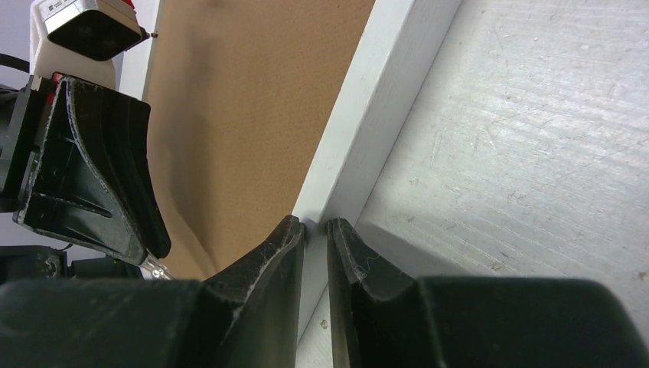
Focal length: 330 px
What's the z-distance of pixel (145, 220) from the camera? ~0.224 metres
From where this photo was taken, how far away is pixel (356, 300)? ~0.064 metres
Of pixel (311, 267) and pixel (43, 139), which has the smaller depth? Pixel (311, 267)
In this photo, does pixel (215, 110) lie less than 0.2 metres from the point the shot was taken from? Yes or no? No
